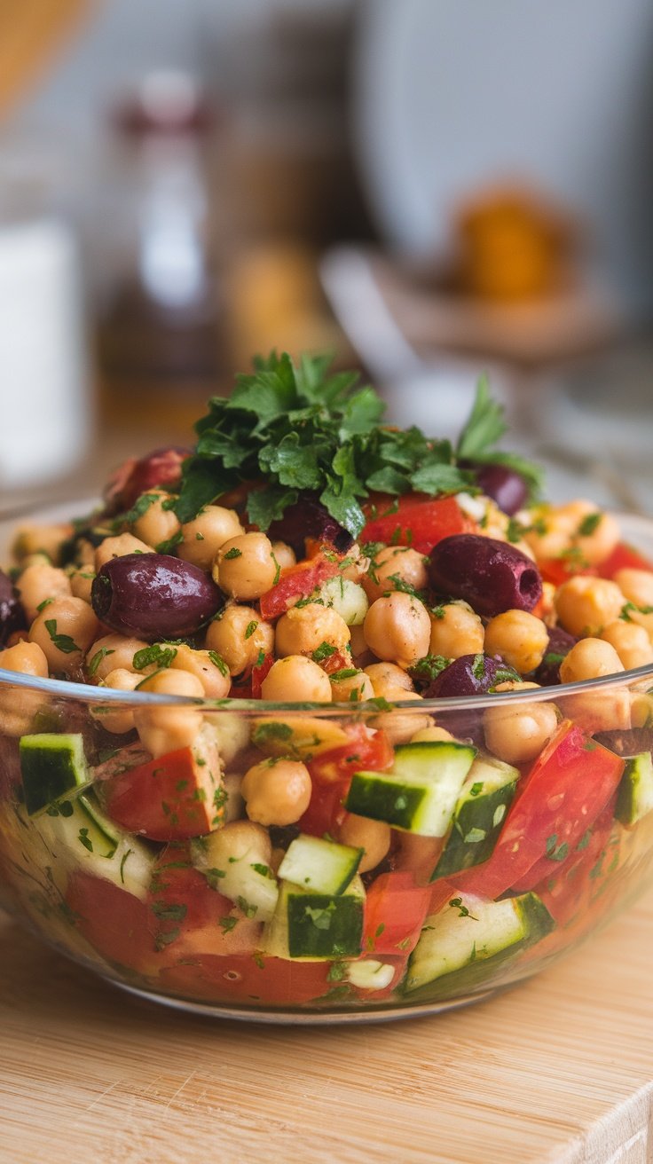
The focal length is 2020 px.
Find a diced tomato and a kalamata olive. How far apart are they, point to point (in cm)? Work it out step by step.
Diced tomato: pixel (548, 813), depth ≈ 34.5 cm
Kalamata olive: pixel (153, 596), depth ≈ 35.8 cm
Difference in the image plane ≈ 7.8 cm
Depth difference = 35.8 − 34.5 = 1.3 cm
Total distance = √(difference in the image plane² + depth difference²) = √(7.8² + 1.3²) = 7.9 cm
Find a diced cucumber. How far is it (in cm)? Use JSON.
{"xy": [475, 939], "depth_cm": 34.9}
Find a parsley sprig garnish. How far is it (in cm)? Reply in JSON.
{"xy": [325, 446], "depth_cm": 38.8}
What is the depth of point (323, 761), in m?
0.331
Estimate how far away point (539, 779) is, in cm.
34.1
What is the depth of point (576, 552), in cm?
41.5
